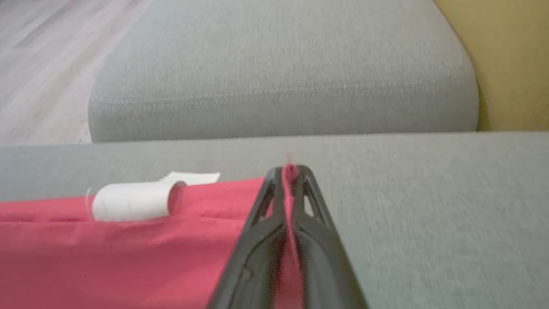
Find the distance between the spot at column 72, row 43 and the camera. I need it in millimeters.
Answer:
1397 mm
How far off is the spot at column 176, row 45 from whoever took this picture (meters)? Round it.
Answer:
0.47 m
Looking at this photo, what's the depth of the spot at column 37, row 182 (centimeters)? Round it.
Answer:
29 cm
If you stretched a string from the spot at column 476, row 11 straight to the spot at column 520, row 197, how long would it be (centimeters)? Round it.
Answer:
33 cm
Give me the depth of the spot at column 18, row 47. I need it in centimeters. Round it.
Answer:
145 cm
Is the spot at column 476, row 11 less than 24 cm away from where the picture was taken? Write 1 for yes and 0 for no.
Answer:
0
